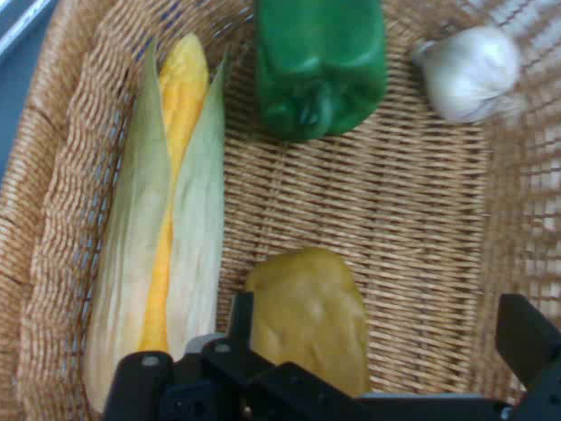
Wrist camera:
Operator: Locate a garlic with one point.
Robot: column 470, row 71
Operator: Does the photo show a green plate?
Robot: No
Operator: Camera distance of the green pepper? Round it.
Robot: 9 in
Operator: the corn at column 170, row 229 further than 18 in from cam
Robot: No
